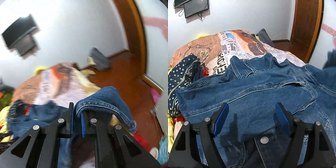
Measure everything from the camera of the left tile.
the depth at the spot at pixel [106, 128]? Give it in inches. 2.7in
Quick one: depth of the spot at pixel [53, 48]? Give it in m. 1.320m
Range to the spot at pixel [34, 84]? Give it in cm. 75.9cm
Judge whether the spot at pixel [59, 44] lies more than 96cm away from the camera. Yes
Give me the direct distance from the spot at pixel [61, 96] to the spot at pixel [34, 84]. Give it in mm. 508mm
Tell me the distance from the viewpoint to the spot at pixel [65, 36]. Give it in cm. 126.6cm
